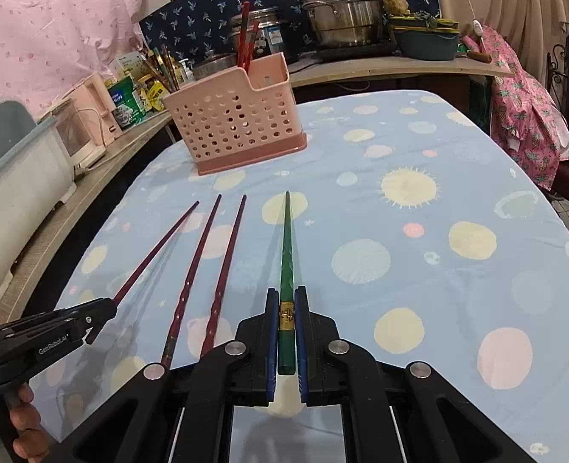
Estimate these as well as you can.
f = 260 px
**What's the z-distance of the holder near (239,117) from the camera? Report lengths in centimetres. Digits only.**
34

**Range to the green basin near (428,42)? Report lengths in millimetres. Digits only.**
541

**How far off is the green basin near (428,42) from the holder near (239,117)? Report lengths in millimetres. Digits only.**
662

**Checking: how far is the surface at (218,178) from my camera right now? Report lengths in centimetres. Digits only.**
38

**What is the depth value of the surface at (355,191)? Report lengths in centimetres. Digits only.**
27

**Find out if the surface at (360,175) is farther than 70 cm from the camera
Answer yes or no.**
No

